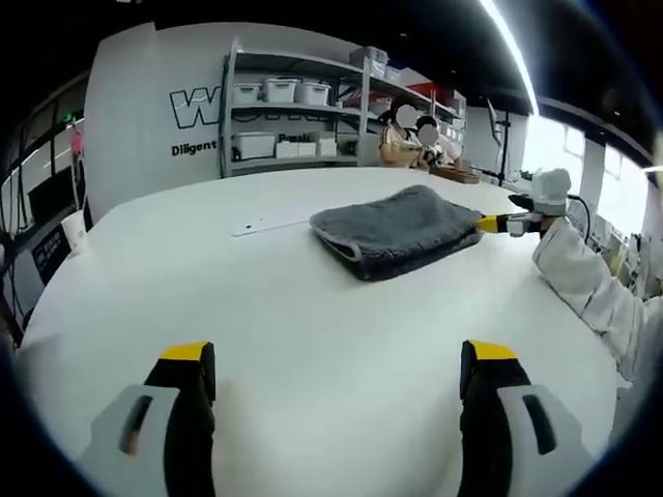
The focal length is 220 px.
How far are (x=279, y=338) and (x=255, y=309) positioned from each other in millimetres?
42

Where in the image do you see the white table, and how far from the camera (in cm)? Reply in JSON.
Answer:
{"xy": [311, 321], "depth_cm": 18.0}

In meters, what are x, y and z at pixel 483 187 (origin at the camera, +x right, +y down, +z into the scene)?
(0.929, -0.380, 1.115)

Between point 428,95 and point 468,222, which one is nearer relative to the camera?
point 468,222

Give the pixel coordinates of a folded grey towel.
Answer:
(397,229)

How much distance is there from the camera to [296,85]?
1776 mm

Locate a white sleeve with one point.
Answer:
[591, 285]

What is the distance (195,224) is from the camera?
35.7 centimetres

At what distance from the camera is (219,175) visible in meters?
2.148

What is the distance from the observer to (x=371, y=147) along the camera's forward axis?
5.564ft

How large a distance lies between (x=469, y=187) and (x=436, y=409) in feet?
3.873

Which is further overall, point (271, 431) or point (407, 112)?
point (407, 112)

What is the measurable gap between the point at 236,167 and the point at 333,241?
1.928 m

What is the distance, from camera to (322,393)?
12.1 cm

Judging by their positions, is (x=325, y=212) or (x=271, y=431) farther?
(x=325, y=212)

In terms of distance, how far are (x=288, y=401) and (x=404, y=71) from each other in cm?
469.6

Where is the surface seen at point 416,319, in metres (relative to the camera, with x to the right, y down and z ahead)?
(0.075, 0.066, 0.186)

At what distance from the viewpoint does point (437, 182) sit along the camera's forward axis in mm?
947

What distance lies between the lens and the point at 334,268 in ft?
0.843

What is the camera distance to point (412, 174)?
1.117m
